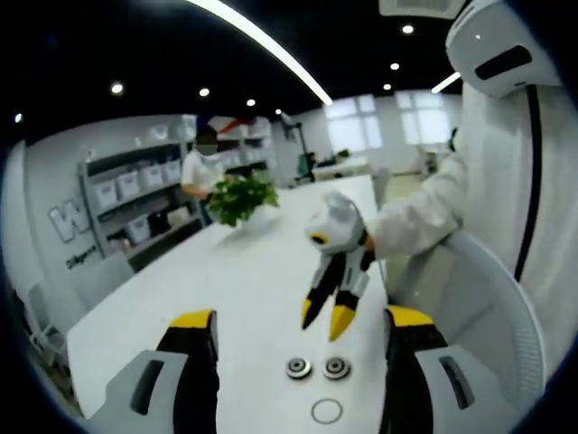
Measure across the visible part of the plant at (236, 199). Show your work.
Real size ~ 31.3 cm
Edge pixels: (212, 210), (270, 184)
Apparent size = sqrt((270 - 212)**2 + (210 - 184)**2) = 64 px
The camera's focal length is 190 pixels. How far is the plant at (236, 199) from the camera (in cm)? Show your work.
Distance = focal length * real size / apparent size = 190 * 31.3 / 64 = 92.9 cm
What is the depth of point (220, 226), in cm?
127.6
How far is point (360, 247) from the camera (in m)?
0.257
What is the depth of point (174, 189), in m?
2.549
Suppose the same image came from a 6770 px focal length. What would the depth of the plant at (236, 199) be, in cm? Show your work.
Distance = focal length * real size / apparent size = 6770 * 31.3 / 64 = 3311.0 cm
